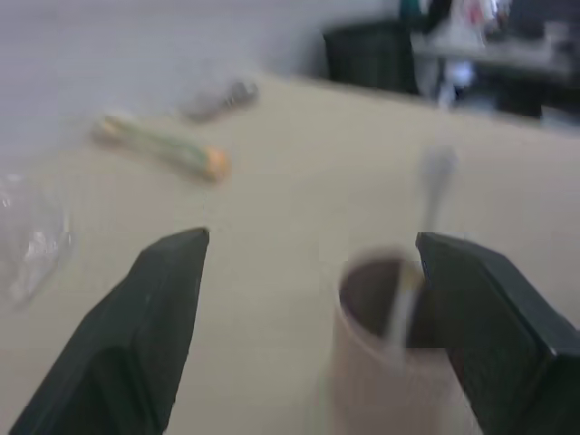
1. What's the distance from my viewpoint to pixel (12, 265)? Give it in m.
0.361 m
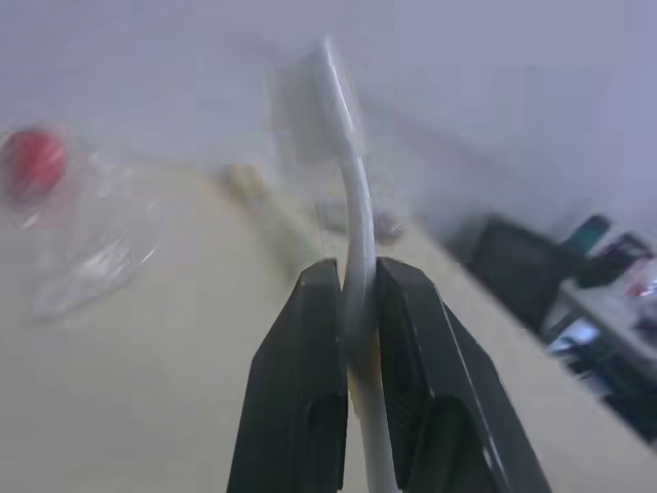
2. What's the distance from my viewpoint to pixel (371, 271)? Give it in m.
0.090 m
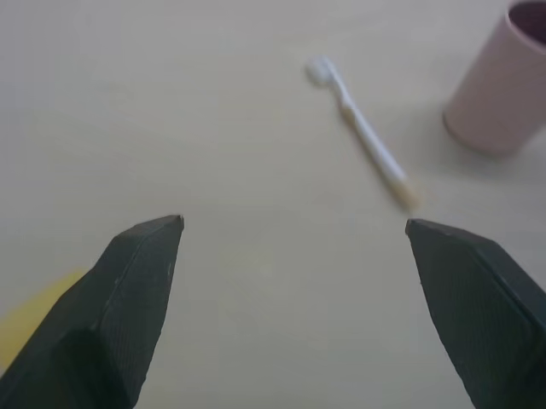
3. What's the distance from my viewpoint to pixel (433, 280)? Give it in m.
0.085 m
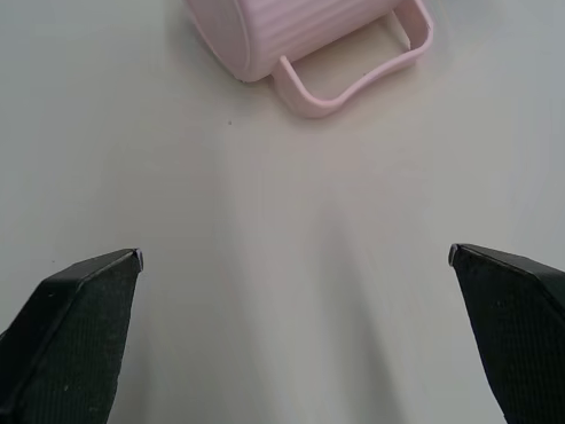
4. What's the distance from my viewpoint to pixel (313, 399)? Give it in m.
0.149 m
